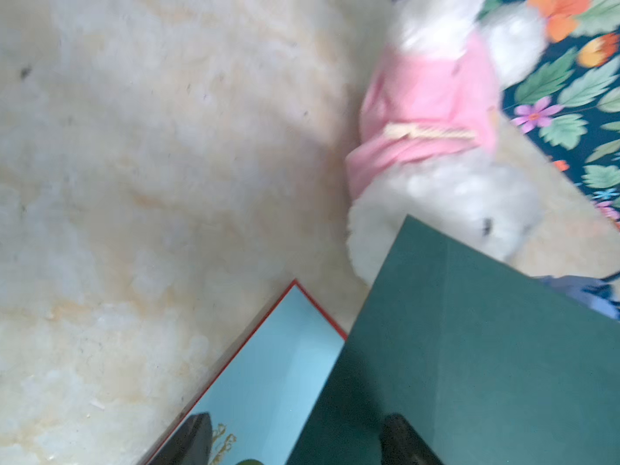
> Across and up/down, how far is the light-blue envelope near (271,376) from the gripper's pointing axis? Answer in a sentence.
To center the light-blue envelope near (271,376) on the tool axis, the gripper moves 2.0 centimetres to the left and 7.2 centimetres down.
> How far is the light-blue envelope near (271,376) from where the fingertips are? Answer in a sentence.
Distance from the claw tips to the light-blue envelope near (271,376) is estimated at 11.5 centimetres.
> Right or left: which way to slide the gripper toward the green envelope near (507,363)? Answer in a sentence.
With the gripper as reference, the green envelope near (507,363) sits to the right.
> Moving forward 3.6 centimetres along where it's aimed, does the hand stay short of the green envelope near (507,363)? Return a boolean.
false
